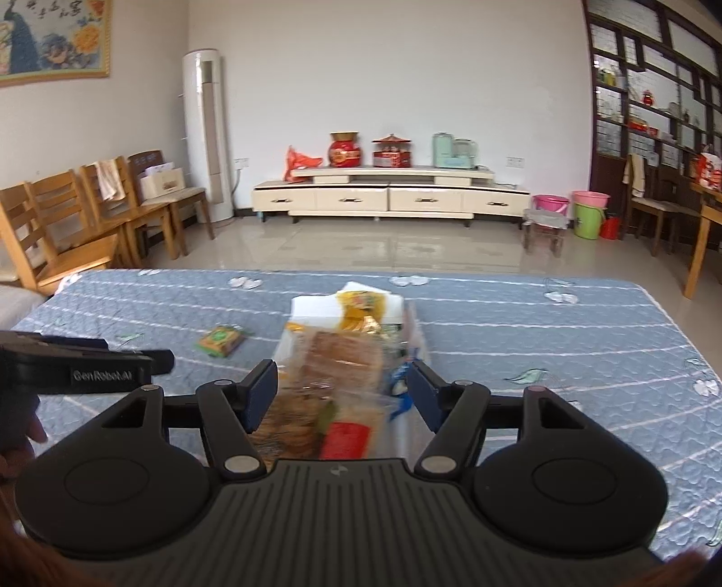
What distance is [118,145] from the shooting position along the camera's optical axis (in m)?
1.92

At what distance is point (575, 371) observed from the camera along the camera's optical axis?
1.094 feet

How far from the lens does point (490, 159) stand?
2.38m

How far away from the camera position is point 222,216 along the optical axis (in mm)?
2890

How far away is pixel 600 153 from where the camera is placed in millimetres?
2150

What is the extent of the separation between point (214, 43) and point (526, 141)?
2914mm

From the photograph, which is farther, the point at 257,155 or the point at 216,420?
the point at 257,155

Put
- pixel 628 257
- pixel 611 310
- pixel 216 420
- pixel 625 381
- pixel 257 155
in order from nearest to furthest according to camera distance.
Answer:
pixel 216 420, pixel 625 381, pixel 611 310, pixel 628 257, pixel 257 155

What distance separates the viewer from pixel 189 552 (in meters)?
0.04

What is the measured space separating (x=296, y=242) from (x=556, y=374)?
2163 millimetres

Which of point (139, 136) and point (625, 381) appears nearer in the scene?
point (625, 381)

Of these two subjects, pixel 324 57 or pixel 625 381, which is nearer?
pixel 625 381

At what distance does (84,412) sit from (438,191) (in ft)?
8.30

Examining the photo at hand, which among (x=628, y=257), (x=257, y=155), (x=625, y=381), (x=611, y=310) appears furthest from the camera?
(x=257, y=155)

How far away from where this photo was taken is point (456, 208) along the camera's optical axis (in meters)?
2.44

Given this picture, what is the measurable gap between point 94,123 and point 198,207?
4.170ft

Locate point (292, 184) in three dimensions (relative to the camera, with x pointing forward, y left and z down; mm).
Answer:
(2637, 414, -974)

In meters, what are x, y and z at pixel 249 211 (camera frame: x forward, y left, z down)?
(3.031, 0.881, -0.862)

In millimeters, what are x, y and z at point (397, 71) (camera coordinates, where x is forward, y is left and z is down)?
(2200, -433, -1831)

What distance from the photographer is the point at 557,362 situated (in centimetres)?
35.3

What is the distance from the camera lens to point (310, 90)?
239.9 centimetres

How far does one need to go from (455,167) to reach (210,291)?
236.3 cm

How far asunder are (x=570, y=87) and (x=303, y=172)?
2.44 meters
